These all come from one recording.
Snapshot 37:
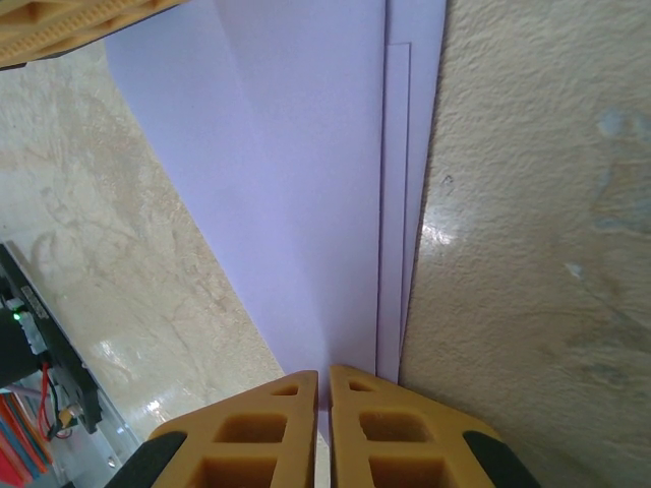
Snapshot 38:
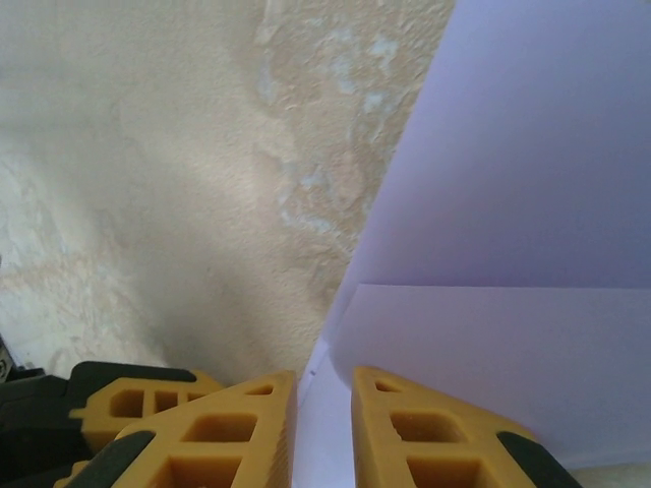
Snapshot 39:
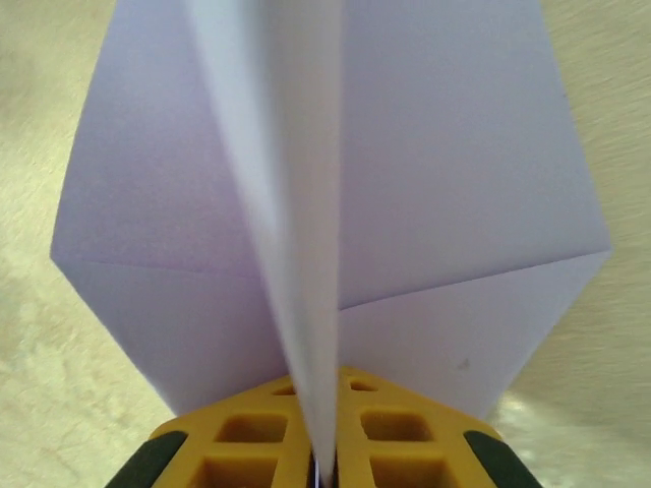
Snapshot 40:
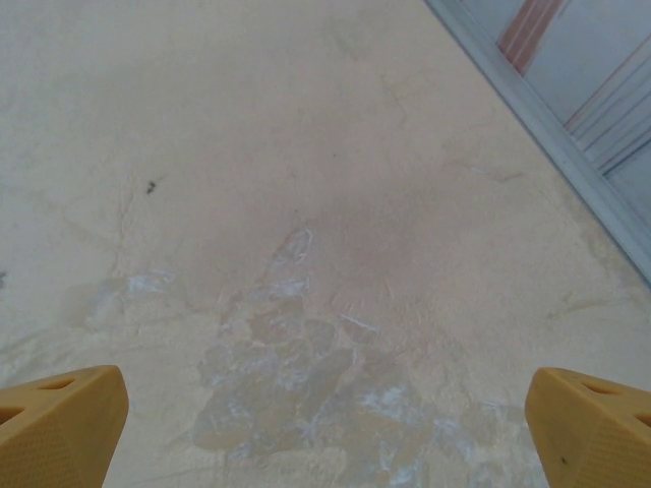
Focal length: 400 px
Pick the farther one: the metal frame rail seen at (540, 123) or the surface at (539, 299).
metal frame rail seen at (540, 123)

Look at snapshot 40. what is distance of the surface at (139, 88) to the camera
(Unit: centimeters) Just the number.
24.8

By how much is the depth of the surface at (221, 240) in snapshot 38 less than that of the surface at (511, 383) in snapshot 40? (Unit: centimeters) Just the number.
6.3

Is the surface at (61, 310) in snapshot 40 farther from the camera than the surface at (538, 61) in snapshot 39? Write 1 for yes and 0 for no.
1

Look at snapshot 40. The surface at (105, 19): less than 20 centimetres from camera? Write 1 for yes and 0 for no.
0

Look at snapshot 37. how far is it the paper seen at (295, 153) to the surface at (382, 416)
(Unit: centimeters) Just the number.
5.2

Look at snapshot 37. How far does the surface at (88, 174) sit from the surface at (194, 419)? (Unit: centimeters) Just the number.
13.3

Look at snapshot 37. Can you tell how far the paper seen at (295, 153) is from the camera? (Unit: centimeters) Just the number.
7.9

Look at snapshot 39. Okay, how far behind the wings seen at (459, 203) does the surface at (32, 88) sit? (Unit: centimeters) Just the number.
2.6

